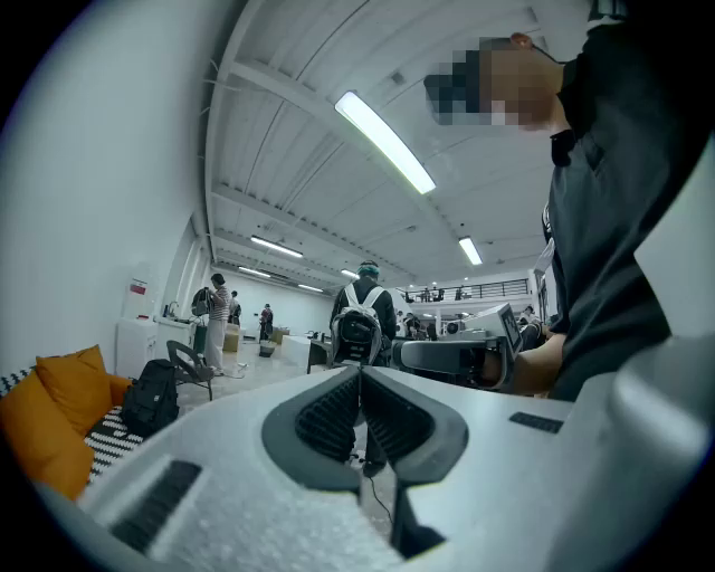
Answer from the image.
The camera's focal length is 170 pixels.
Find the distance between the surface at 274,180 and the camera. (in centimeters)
200.5 cm
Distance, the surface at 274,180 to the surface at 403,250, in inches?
114.2 in
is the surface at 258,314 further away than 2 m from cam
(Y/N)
Y
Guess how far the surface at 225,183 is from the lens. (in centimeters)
197.8 cm
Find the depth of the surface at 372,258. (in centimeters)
406.1 cm
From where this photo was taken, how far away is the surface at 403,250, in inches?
146.6 in
